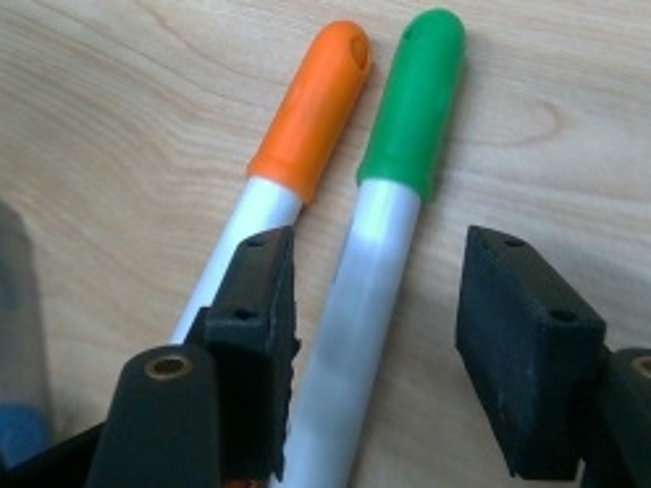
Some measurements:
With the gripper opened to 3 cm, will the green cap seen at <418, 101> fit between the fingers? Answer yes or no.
Yes.
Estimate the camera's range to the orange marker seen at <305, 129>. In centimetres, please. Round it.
The camera is 14 cm from the orange marker seen at <305, 129>.
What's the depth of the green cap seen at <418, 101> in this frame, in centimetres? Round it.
About 13 cm from the camera.
